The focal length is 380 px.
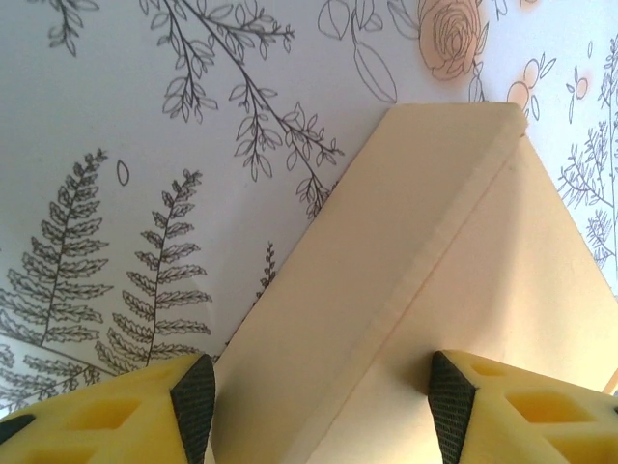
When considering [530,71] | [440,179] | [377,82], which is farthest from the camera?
[530,71]

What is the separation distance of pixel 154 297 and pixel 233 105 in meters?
0.05

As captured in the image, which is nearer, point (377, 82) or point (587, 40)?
point (377, 82)

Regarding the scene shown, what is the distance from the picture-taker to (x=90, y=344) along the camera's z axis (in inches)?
3.45

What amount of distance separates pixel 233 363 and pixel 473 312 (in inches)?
2.44

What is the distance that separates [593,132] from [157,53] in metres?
0.19

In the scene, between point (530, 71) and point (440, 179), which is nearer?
point (440, 179)

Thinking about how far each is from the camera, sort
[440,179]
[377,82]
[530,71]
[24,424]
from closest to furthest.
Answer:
1. [24,424]
2. [440,179]
3. [377,82]
4. [530,71]

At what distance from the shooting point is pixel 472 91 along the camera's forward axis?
0.408 feet

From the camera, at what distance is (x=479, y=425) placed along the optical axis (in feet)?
0.21

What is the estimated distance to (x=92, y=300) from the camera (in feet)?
0.28

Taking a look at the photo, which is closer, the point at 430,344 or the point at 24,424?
the point at 24,424

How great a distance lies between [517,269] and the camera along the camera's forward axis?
93mm

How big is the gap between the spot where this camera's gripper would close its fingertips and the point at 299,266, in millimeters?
27

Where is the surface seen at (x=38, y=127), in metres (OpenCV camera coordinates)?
(-0.052, -0.020, 0.071)

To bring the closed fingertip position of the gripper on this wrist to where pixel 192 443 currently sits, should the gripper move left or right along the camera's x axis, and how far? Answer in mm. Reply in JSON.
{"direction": "left", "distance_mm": 28}

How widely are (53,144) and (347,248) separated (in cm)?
6.5

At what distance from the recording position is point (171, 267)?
92mm

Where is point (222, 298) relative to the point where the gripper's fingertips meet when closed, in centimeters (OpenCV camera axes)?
(-2.6, -1.7, 0.8)

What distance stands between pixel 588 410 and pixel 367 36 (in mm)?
95

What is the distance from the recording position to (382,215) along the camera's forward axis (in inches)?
3.45

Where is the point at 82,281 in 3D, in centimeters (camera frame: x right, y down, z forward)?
(-5.1, 1.1, 8.3)

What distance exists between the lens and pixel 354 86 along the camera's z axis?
0.334ft

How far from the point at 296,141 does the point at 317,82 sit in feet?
0.05

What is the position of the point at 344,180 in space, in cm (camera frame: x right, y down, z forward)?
(0.9, -1.5, 10.7)

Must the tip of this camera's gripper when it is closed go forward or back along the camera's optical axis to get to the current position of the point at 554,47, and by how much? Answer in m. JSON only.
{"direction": "forward", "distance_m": 0.045}

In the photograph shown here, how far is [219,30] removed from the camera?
0.08 metres
